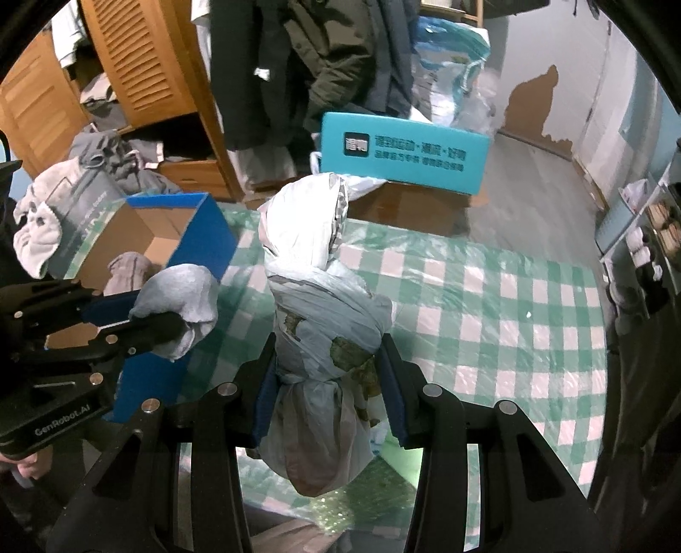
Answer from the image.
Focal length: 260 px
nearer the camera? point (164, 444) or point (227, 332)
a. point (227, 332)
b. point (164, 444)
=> b. point (164, 444)
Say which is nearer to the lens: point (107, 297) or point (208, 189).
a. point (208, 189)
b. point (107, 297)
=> b. point (107, 297)
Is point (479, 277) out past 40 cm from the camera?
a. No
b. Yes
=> a. No
